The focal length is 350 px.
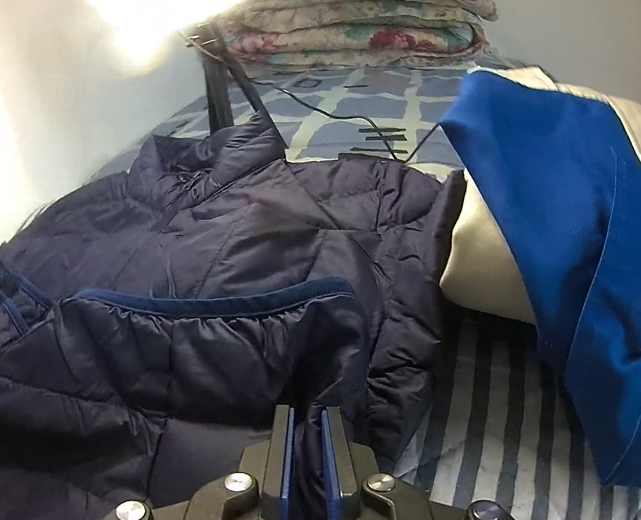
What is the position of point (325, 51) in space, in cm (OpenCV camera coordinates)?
(2.2, -56.8, 81.6)

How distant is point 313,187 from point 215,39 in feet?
0.841

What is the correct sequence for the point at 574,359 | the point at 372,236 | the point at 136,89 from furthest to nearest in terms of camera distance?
the point at 136,89 → the point at 372,236 → the point at 574,359

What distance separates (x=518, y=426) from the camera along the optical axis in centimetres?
15.7

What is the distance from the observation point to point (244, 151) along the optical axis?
354 millimetres

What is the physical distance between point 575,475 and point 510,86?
242 mm

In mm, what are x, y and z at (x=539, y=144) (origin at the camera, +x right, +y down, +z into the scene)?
(122, -70, 160)

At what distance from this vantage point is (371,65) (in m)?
0.798

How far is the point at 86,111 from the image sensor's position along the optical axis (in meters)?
0.591

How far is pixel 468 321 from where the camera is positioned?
0.212m

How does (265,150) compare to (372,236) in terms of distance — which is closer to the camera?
(372,236)

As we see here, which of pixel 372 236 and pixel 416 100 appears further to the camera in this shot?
pixel 416 100

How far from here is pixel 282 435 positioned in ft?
0.291

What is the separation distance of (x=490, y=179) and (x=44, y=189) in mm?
710

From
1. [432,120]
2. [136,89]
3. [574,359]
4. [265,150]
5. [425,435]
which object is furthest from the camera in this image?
[136,89]

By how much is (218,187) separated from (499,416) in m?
0.311

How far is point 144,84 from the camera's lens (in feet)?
2.516

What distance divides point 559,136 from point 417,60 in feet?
2.387

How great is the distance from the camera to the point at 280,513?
0.195 feet

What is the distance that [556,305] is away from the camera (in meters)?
0.122

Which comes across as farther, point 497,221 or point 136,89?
point 136,89

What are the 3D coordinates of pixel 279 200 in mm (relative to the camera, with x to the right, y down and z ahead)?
(-33, -49, 279)

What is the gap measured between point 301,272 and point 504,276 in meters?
0.116
